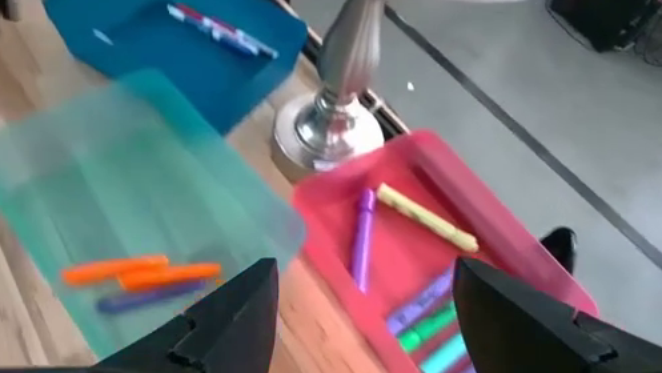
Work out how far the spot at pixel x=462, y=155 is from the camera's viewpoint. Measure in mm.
1722 mm.
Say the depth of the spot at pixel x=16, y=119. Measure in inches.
18.0 in from the camera.
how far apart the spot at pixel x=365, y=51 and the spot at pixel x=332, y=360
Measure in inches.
10.8 in or so.
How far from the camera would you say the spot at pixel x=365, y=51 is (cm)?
Somewhere near 38.3 cm.
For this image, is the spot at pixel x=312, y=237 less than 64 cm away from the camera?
Yes
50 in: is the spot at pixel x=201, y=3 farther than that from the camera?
No
